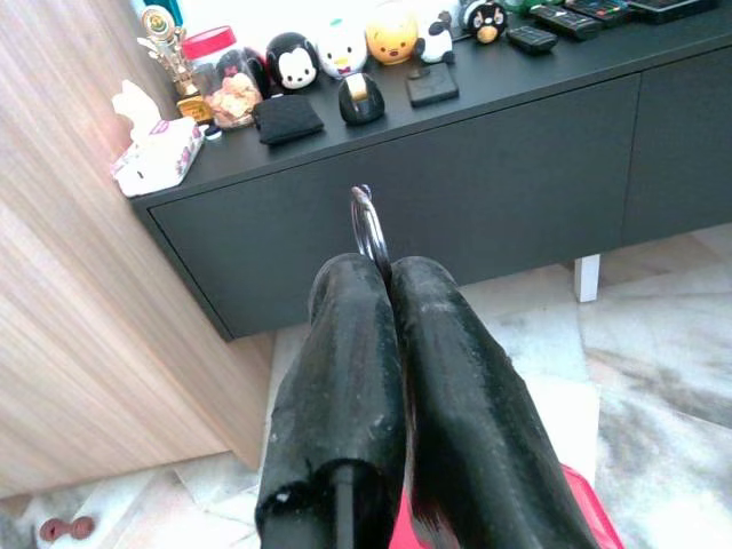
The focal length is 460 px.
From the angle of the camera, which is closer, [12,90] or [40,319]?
[12,90]

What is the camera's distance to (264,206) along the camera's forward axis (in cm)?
77.2

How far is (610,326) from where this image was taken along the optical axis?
1005 mm

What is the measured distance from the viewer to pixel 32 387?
755 millimetres

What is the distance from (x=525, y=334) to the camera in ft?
3.453

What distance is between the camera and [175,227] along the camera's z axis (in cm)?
77.9

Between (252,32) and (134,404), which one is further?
(252,32)

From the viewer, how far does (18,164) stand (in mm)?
560

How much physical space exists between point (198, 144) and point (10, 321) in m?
0.413

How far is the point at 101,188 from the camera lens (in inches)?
27.41

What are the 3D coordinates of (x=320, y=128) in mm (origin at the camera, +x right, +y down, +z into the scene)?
(-73, -237, 770)

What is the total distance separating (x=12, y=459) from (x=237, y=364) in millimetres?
450

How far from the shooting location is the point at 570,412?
0.889m

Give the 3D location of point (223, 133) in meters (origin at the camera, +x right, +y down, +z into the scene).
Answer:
(-0.271, -0.264, 0.886)

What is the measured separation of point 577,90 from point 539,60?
103 millimetres

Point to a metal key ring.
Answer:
(366,223)

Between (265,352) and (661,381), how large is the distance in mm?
863

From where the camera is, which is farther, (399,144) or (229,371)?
(229,371)
